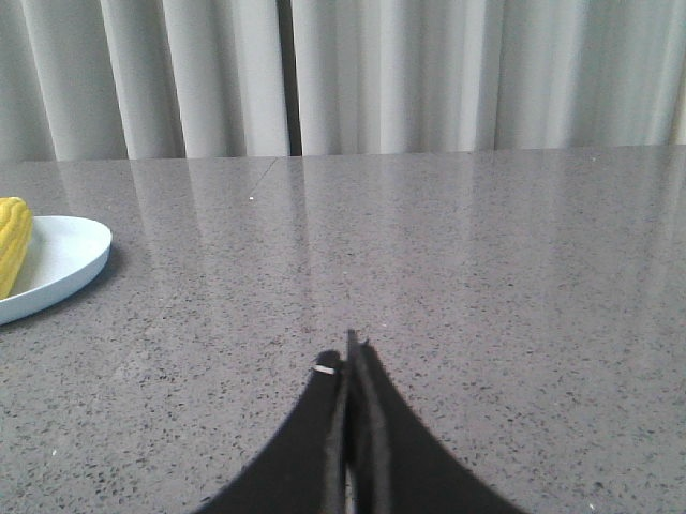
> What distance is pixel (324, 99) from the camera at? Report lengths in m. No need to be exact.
Pixel (324, 99) sits about 0.73 meters away.
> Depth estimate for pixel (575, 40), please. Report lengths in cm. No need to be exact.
68 centimeters or so.
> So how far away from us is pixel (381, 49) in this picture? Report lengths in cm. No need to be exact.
I'd estimate 70 centimeters.
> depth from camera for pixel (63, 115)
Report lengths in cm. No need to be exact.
76 centimeters.
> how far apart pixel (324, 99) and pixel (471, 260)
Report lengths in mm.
approx 408 millimeters
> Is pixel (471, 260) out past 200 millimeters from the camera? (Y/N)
Y.
